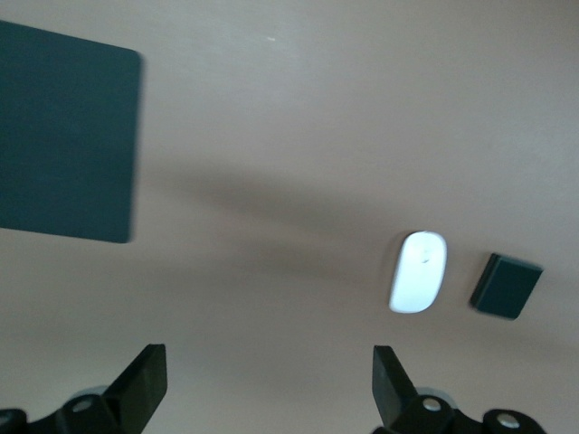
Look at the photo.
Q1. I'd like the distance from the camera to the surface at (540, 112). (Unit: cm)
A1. About 41.7 cm.

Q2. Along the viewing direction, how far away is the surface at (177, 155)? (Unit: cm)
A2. 38.4 cm from the camera.

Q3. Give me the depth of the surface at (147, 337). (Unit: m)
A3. Close to 0.446 m.

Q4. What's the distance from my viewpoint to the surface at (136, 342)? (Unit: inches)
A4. It's 17.5 in away.

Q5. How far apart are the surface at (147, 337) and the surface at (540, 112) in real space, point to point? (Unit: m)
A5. It's about 0.560 m.

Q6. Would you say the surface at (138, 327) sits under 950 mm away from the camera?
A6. yep

